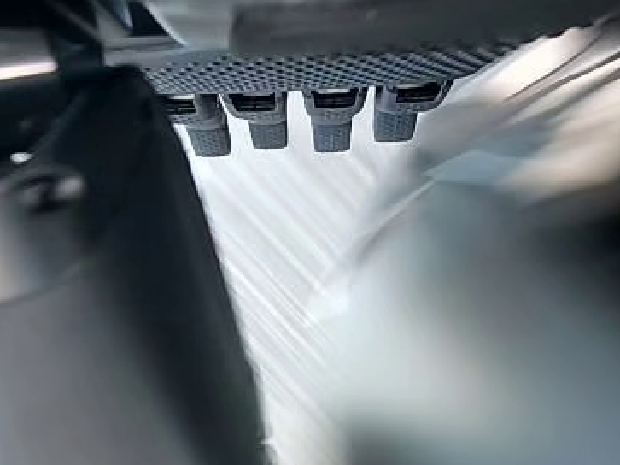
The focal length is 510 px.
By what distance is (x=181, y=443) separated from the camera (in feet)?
0.209

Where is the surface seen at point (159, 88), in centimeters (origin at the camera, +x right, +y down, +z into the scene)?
(-2.2, -2.1, 7.5)

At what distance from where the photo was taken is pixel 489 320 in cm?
21.4

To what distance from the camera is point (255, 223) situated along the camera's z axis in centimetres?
76.9

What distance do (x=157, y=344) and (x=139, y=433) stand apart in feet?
0.035

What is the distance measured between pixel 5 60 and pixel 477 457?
18.7 cm

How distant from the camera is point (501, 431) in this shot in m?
0.182

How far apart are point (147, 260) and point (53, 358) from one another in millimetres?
13

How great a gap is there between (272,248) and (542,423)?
62.6cm

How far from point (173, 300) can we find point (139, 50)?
0.029m

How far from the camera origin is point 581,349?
0.179m

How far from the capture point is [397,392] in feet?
0.760

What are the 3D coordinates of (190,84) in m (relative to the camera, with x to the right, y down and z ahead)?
(-0.019, -0.023, 0.078)

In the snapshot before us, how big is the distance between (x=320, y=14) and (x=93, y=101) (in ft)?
0.084

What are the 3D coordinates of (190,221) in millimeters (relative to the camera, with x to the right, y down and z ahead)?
(-15, -1, 65)

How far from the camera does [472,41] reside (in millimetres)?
59

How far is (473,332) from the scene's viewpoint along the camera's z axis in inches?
8.46

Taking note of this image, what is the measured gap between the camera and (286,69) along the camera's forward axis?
0.074m
